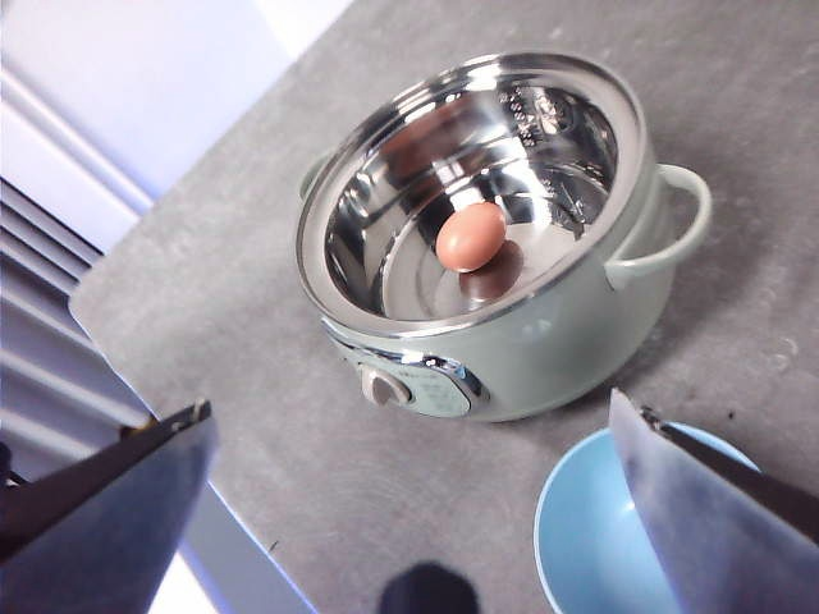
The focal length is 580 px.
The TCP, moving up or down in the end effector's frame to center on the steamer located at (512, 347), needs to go 2.4 inches down.
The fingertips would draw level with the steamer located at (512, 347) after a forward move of 6.5 inches.
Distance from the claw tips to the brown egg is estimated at 11.1 inches.
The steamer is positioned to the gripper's right.
